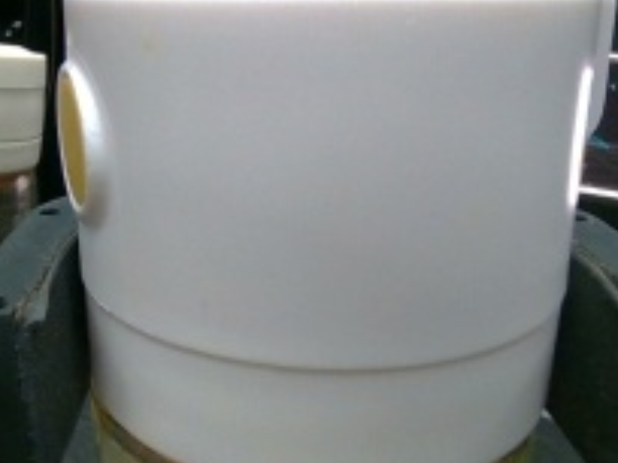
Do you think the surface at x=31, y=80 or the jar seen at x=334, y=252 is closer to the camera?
The jar seen at x=334, y=252.
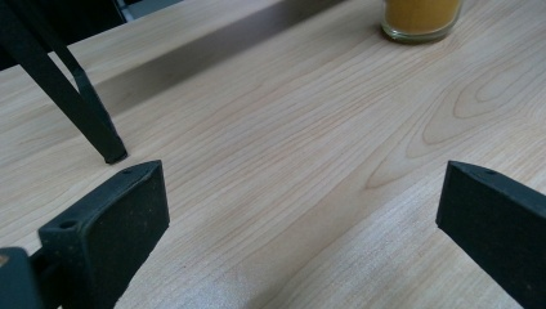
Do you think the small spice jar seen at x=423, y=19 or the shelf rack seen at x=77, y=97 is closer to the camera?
The shelf rack.
